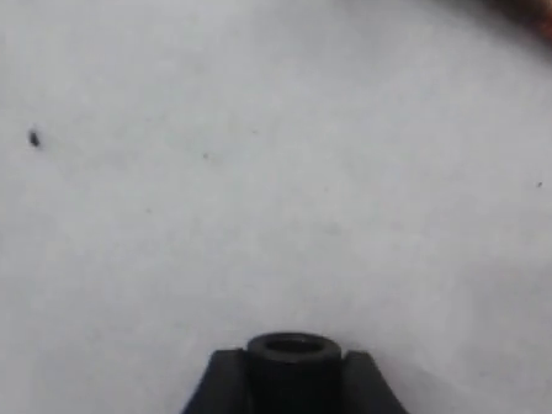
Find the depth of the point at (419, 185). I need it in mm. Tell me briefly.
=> The camera is 134 millimeters from the point at (419, 185).
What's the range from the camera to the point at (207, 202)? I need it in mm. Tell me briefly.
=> Approximately 145 millimeters.
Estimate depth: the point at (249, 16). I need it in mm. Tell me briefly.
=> Around 146 millimeters.
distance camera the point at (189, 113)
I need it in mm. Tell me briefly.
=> 148 millimeters, roughly.
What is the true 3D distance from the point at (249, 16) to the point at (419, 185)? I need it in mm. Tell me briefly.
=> Straight line: 57 millimeters.
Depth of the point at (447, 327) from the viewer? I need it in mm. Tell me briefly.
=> Roughly 130 millimeters from the viewpoint.
